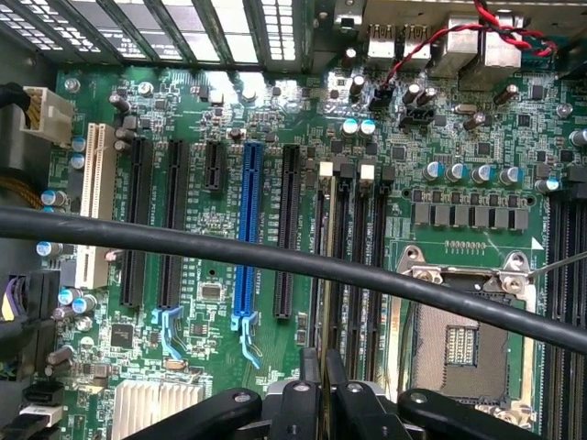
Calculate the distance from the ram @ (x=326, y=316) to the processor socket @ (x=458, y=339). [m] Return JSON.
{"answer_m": 0.071}
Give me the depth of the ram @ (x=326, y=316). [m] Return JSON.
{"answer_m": 0.193}
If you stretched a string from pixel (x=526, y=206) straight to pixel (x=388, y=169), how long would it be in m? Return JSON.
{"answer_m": 0.083}
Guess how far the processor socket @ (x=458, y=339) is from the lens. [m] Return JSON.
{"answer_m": 0.191}
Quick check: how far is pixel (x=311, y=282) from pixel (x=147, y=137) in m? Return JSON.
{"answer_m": 0.122}
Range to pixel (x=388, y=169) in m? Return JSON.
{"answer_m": 0.179}
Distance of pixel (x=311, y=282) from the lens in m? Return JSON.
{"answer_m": 0.195}
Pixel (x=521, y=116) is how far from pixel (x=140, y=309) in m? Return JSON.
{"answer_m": 0.233}
